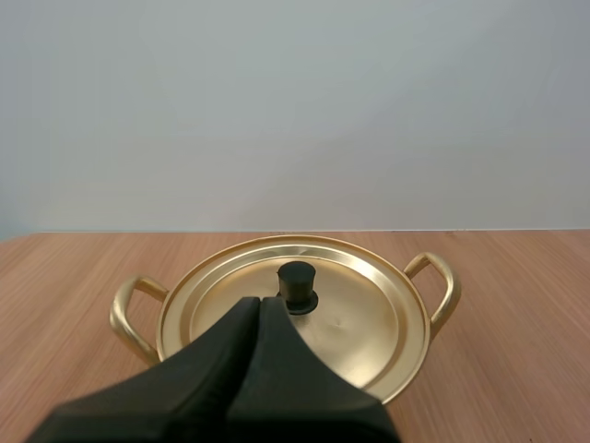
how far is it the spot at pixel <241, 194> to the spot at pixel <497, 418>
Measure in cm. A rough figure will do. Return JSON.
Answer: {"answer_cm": 32}
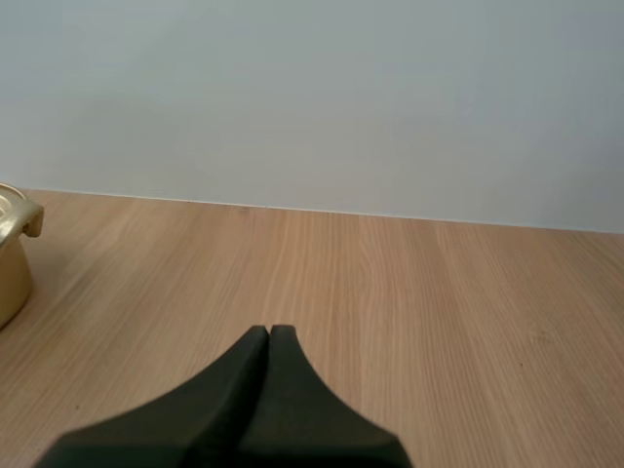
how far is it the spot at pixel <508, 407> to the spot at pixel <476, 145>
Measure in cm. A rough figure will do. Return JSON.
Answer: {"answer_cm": 24}
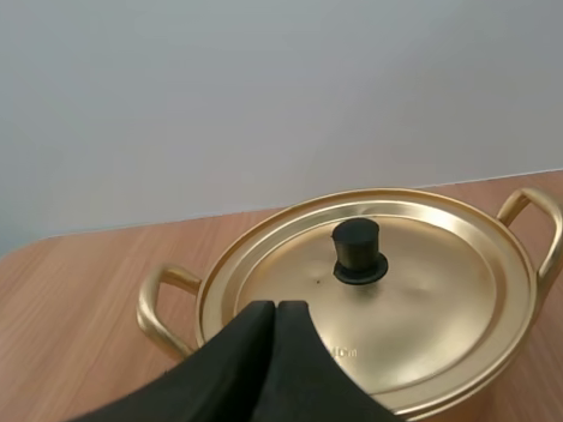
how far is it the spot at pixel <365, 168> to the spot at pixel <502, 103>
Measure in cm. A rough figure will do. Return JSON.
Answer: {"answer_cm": 13}
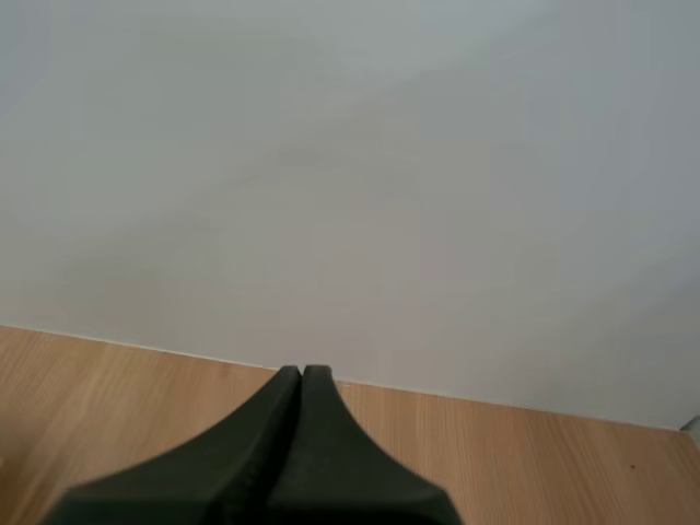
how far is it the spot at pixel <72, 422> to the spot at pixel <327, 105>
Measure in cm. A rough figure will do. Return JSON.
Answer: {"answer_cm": 37}
